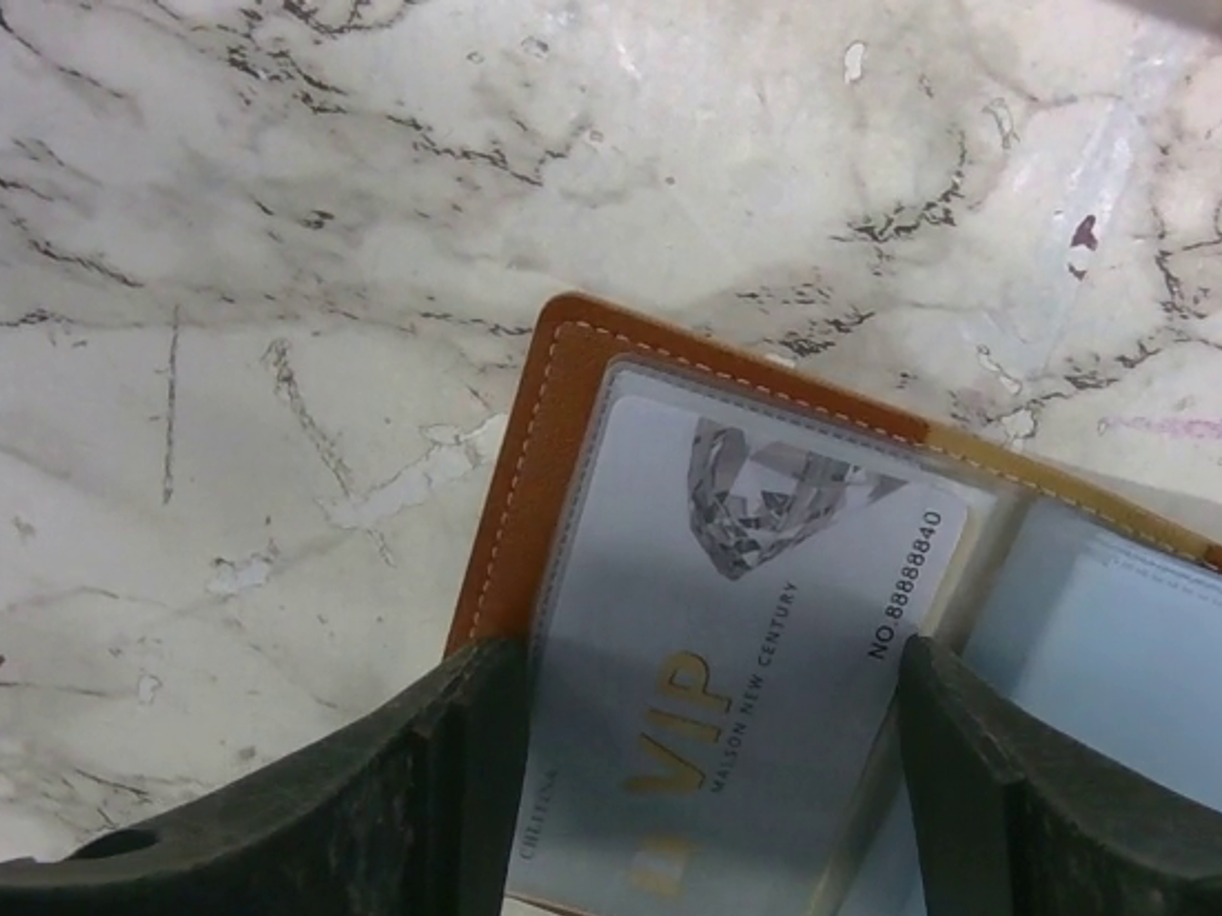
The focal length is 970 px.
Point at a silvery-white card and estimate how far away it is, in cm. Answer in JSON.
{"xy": [757, 548], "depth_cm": 13.6}
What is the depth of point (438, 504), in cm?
15.2
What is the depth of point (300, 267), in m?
0.142
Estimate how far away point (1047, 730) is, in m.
0.103
